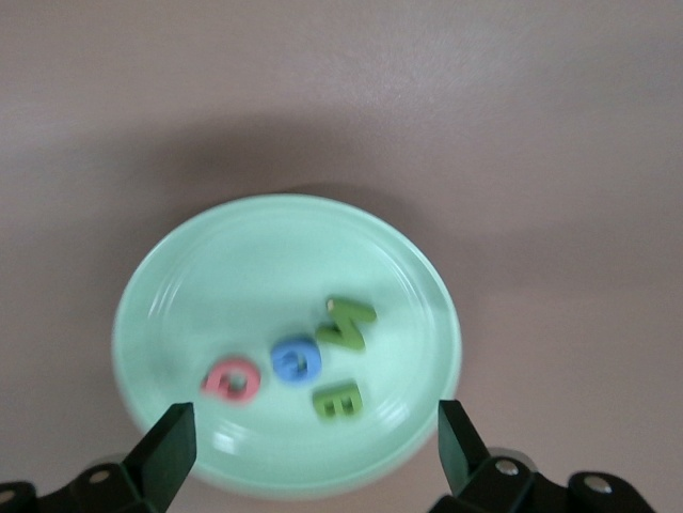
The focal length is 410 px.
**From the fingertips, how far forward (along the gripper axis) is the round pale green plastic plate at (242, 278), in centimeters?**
8.8 cm

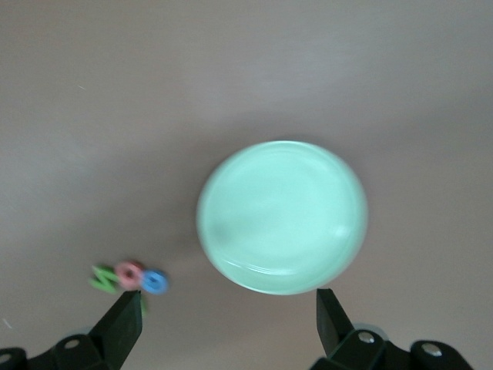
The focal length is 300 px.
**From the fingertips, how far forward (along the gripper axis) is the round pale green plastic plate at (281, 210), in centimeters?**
21.7 cm

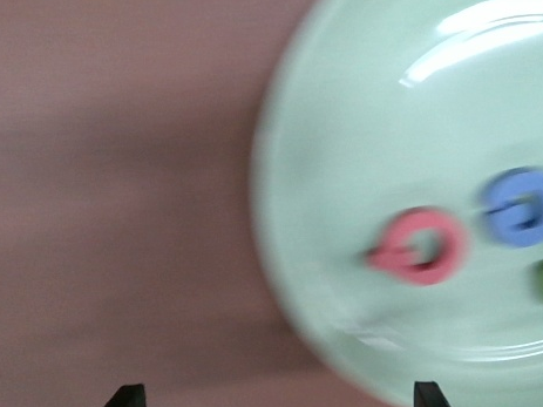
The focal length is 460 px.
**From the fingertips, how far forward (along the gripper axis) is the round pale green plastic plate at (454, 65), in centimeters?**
1.4 cm

